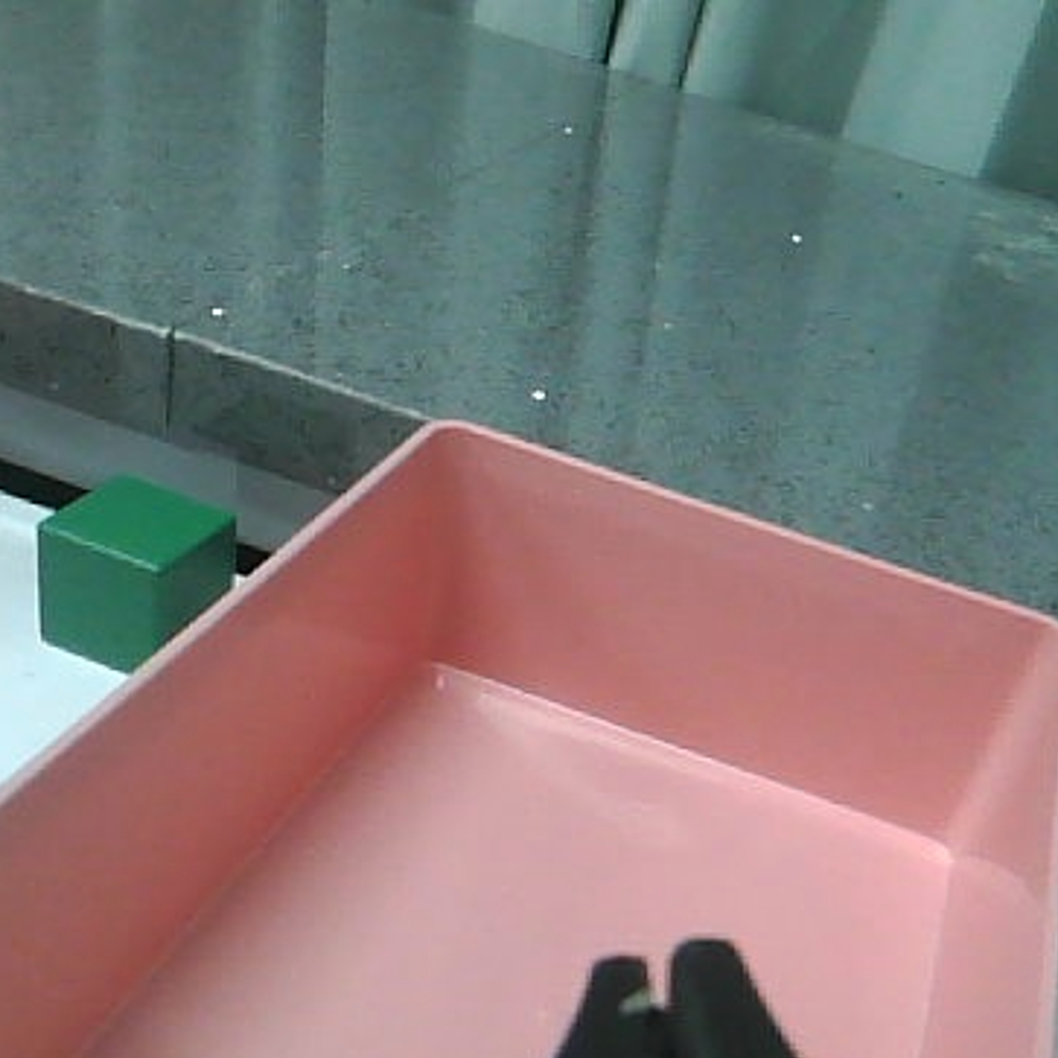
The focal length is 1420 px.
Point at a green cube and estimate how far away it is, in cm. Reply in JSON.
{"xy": [135, 555], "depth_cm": 48.5}
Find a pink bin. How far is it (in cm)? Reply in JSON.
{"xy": [176, 1041], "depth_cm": 38.0}
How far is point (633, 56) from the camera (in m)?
1.01
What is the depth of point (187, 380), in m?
0.53
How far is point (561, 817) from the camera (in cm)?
48.8
